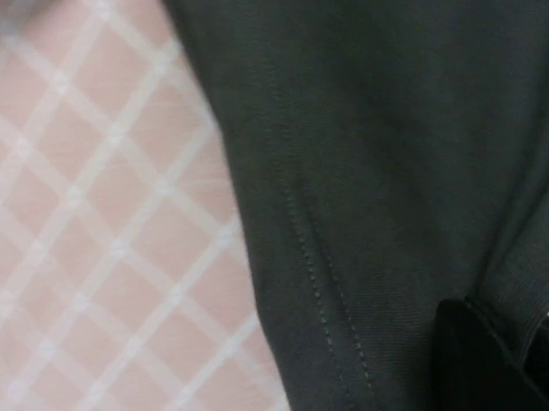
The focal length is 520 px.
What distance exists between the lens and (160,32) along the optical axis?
250 mm

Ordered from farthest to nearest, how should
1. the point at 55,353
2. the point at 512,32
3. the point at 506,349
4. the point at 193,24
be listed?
the point at 55,353
the point at 193,24
the point at 512,32
the point at 506,349

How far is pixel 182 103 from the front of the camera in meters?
0.254

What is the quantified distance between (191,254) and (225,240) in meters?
0.021

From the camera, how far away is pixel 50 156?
284 mm

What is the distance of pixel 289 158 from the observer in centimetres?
22.1

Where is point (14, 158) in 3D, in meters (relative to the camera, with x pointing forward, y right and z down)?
(0.291, -0.144, -0.026)

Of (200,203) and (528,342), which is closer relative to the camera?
(528,342)

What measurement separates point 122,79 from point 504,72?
0.176 metres

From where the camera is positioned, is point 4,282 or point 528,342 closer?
point 528,342

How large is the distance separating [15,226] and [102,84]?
0.103 meters

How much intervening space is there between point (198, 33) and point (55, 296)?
172 mm

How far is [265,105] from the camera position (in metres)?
0.228

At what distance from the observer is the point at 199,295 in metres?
0.272

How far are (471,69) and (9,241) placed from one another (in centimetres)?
26.3

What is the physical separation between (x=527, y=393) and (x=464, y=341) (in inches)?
0.60

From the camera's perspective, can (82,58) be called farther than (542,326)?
Yes

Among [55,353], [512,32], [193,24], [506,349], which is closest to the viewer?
[506,349]

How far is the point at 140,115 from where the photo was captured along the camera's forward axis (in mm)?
262

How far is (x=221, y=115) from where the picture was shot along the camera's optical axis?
0.787 ft

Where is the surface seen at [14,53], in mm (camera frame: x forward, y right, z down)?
(277, -136, -80)

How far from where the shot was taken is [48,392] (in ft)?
1.050

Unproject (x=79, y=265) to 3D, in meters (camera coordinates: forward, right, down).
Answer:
(0.293, -0.109, 0.034)
